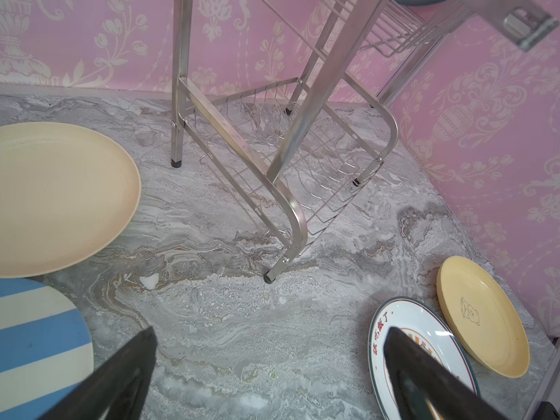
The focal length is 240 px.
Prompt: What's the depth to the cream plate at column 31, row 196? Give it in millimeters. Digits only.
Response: 272

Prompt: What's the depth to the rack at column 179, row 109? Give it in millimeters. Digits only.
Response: 295

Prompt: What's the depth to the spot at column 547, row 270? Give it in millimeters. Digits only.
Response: 577

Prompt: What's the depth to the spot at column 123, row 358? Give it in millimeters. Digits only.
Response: 73

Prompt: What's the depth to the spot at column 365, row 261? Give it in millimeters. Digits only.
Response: 445

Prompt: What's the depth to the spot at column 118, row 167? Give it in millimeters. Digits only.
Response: 322

